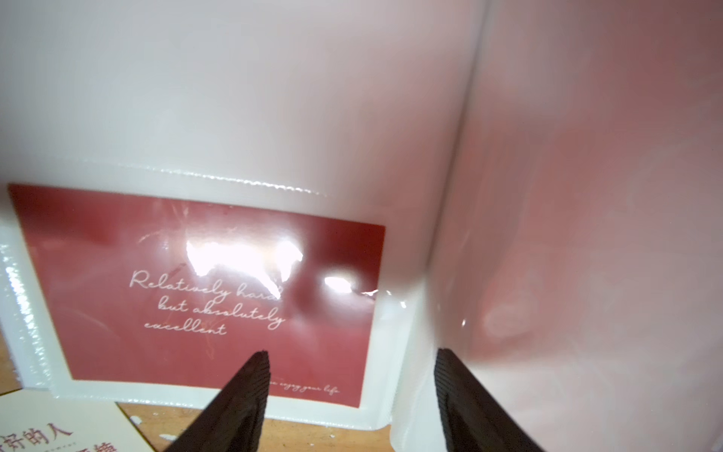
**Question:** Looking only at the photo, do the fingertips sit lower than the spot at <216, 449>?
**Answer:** No.

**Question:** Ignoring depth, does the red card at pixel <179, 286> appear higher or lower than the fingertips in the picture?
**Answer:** In the picture, the red card at pixel <179, 286> appears higher than the fingertips.

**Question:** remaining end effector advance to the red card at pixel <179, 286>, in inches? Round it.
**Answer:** The red card at pixel <179, 286>: 1 in.

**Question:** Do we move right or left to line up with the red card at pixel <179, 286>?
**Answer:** Left.

